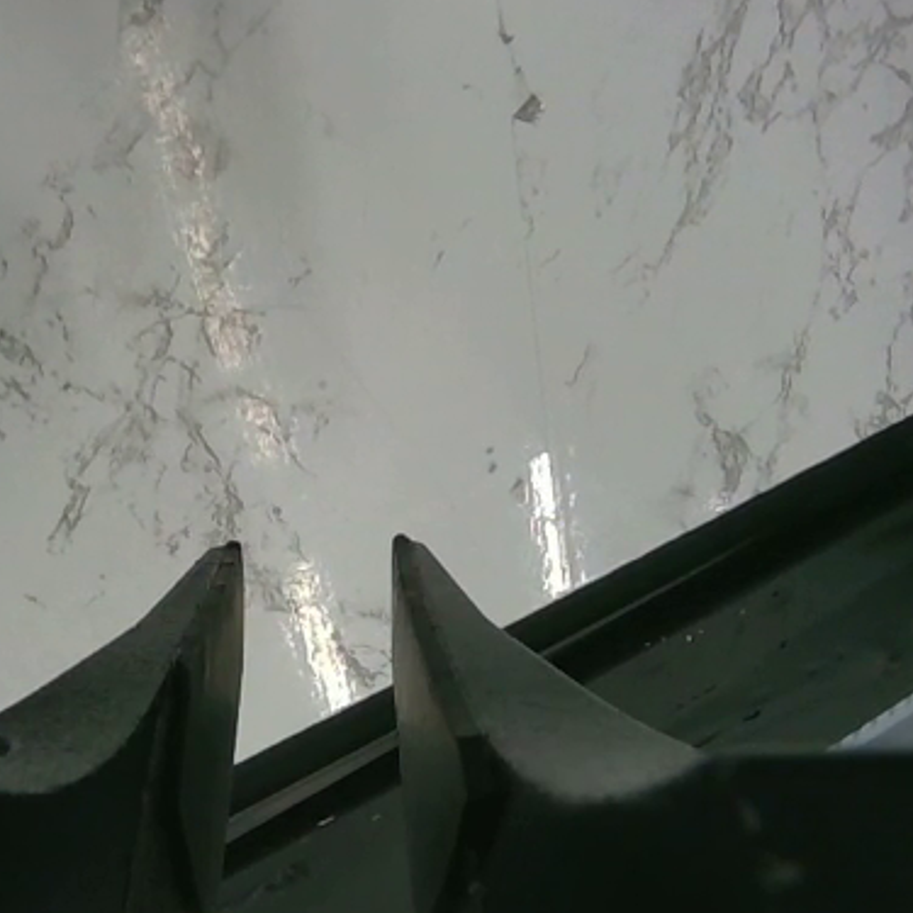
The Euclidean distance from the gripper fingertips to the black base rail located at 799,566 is 10.9 inches.
